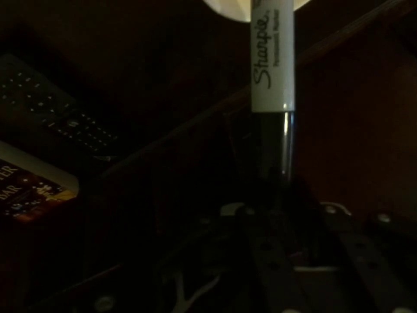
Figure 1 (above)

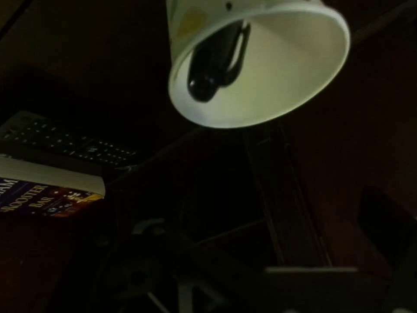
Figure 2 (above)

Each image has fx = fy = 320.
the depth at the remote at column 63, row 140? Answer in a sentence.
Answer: Its depth is about 333 millimetres.
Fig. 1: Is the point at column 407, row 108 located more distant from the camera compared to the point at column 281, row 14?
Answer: yes
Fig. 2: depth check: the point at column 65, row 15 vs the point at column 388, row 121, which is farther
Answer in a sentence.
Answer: That's the point at column 388, row 121.
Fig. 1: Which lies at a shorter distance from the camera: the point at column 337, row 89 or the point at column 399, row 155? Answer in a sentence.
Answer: The point at column 399, row 155 is closer.
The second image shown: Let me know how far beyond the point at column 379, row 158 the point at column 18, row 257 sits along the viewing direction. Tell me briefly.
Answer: About 178 millimetres.
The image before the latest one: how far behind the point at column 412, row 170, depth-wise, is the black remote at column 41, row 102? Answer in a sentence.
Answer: The black remote at column 41, row 102 sits 44 millimetres further back.
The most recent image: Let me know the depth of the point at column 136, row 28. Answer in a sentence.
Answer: Its depth is about 253 millimetres.
